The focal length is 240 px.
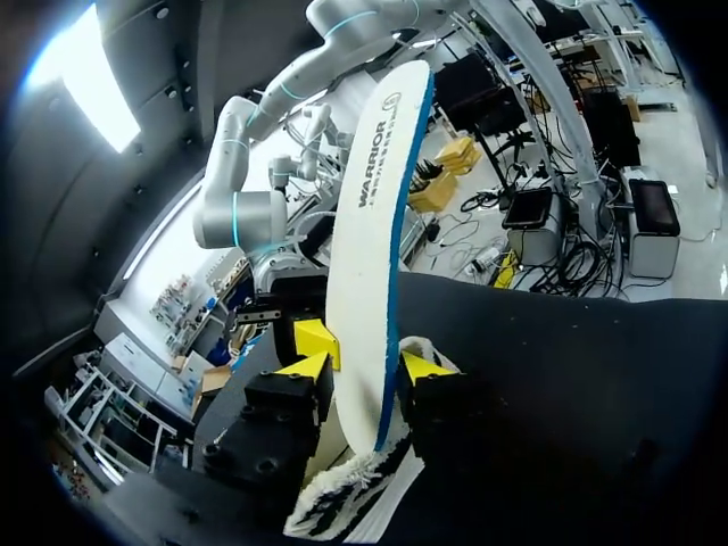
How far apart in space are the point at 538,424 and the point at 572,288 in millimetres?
875

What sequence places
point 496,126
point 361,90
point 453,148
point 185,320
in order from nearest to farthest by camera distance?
point 496,126 < point 453,148 < point 185,320 < point 361,90

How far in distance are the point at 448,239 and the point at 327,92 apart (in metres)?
5.442

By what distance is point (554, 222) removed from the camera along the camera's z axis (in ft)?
2.327

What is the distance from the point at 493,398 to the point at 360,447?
0.091m

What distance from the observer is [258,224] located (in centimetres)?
32.4

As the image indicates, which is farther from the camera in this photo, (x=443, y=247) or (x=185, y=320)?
(x=185, y=320)

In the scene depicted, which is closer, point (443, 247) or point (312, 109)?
point (312, 109)

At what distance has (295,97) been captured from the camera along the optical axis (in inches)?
16.35

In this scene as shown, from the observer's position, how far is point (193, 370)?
2716 mm

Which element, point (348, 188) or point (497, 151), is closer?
point (348, 188)

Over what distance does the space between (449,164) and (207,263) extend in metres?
4.423

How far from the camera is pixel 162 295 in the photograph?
3415 millimetres

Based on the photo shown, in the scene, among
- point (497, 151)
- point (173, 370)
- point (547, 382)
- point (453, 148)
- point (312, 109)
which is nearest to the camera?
point (547, 382)

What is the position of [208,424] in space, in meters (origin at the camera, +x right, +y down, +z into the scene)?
(-0.419, 0.420, 0.432)

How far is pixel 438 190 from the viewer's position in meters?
2.084

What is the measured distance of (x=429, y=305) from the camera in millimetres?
267

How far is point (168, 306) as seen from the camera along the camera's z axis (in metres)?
3.496

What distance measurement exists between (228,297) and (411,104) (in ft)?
15.141

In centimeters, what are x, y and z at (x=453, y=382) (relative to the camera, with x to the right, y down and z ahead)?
(3.2, 4.3, 7.8)

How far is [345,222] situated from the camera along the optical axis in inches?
5.40

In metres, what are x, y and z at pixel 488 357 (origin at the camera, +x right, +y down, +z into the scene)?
(0.101, 0.075, 0.170)

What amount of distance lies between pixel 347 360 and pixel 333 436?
14.5 cm
